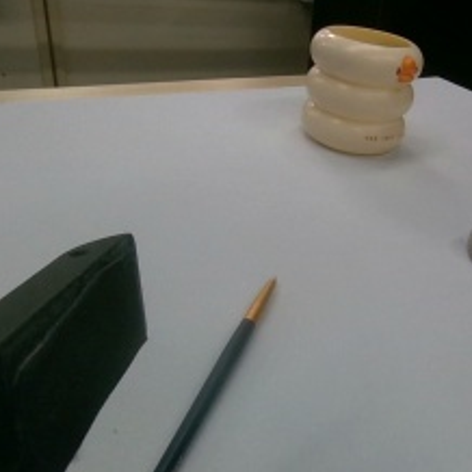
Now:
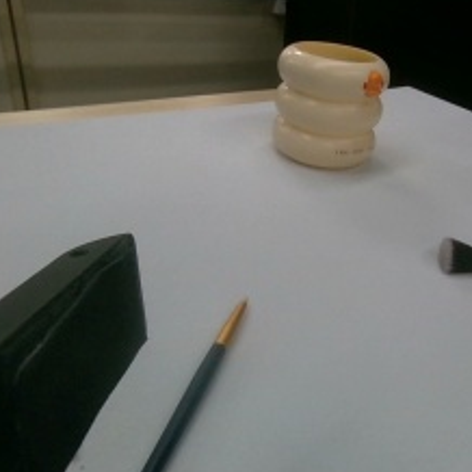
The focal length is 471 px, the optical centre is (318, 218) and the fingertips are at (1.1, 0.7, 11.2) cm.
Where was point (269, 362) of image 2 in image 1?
[296, 342]
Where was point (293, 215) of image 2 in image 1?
[321, 199]
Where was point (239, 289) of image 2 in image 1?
[266, 269]
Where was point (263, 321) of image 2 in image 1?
[290, 302]
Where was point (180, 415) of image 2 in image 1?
[206, 394]
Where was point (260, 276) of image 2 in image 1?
[287, 258]
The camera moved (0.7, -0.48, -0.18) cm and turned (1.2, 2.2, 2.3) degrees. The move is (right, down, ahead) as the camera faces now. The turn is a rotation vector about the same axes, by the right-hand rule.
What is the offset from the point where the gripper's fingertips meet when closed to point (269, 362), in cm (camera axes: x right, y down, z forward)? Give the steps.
In image 1: (296, 342)
Lens distortion: small
With the camera's turn undone = (296, 342) rotated by (-1.2, -2.2, -2.3) degrees = (283, 354)
Disparity in x = 283 - 269 = 14 px
Pixels from centre = 283 - 318 = -35 px
Depth = (focal length * move right - pixels from centre * move ahead) / disparity = (471 * 0.7 - (-35) * (-0.18)) / 14 = (329.7 - 6.3) / 14 = 323.4 / 14 = 23.1 cm
Right of the camera = (x - centre x) * depth / focal length = (269 - 318) * 23.1 / 471 = -2.4 cm
Down from the camera = (y - centre y) * depth / focal length = (362 - 218) * 23.1 / 471 = 7.1 cm
Offset = (right, down, depth) - fingertips = (-2.4, 7.1, 23.1) - (1.1, 0.7, 11.2) = (-3.5, 6.4, 11.9) cm
Between the fingers? no
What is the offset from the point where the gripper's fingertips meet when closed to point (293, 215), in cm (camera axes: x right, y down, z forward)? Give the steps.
In image 1: (321, 199)
Lens distortion: small
With the camera's turn undone = (321, 199) rotated by (-1.2, -2.2, -2.3) degrees = (302, 209)
Disparity in x = 302 - 293 = 9 px, too small to triangulate
Depth by eye ~ 35.5 cm
Right of the camera = (x - centre x) * depth / focal length = (293 - 318) * 35.5 / 471 = -1.9 cm
Down from the camera = (y - centre y) * depth / focal length = (215 - 218) * 35.5 / 471 = -0.2 cm
Offset = (right, down, depth) - fingertips = (-1.9, -0.2, 35.5) - (1.1, 0.7, 11.2) = (-3.0, -0.9, 24.3) cm
Between the fingers? no
